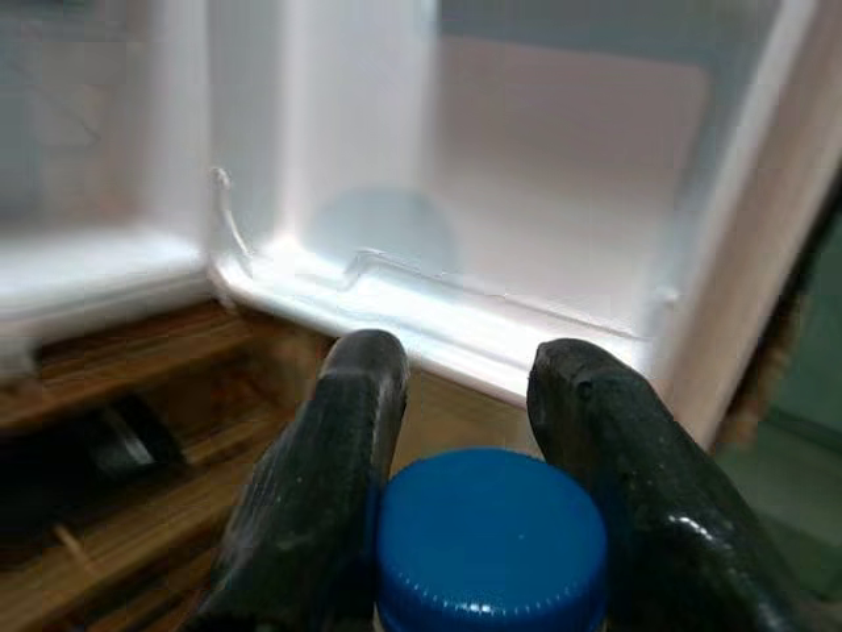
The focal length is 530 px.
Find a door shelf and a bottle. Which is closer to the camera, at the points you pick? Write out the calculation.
Door shelf: pixel (434, 310), depth ≈ 35.5 cm
Bottle: pixel (490, 540), depth ≈ 6.1 cm
Comparison: 6.1 < 35.5
Closer: bottle
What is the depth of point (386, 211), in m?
0.374
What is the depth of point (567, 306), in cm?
33.1
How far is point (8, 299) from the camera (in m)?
0.382
